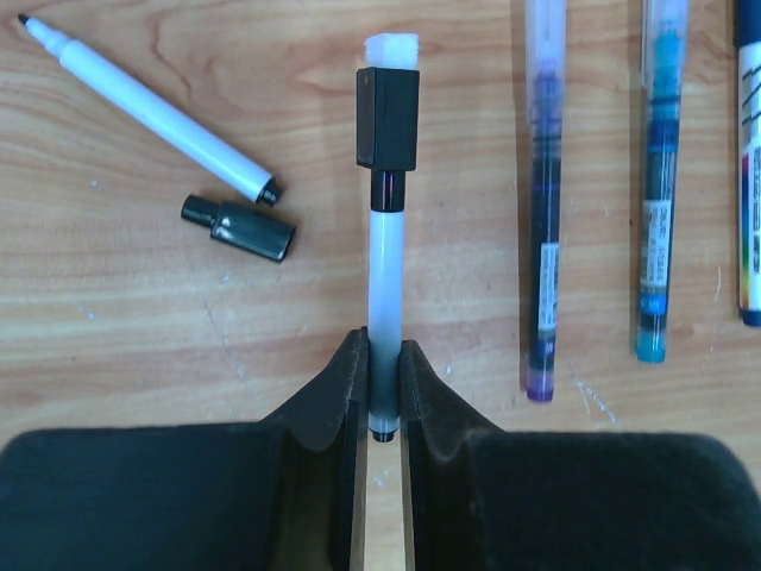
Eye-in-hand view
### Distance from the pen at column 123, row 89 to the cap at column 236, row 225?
around 2.0 in

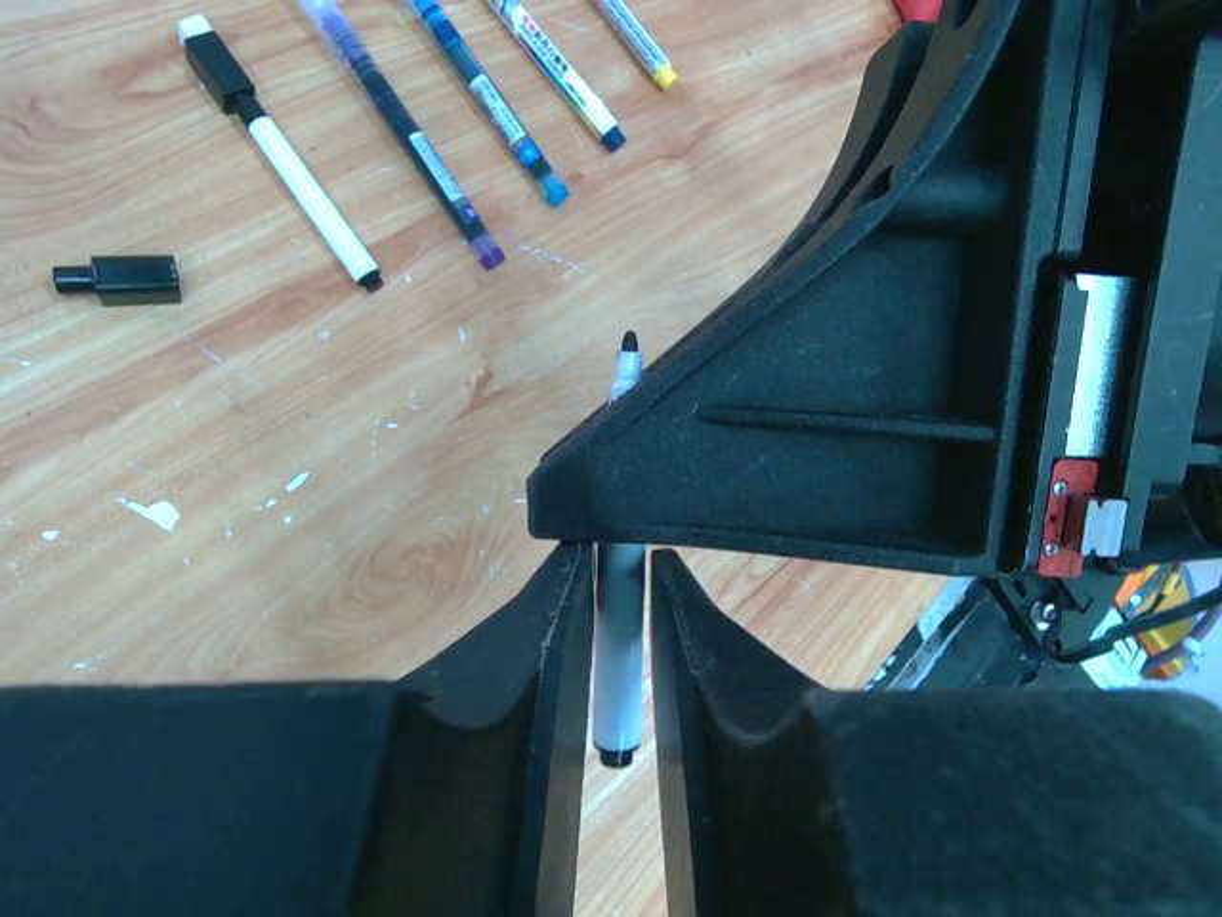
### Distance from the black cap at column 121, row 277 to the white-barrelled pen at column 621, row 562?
around 7.8 in

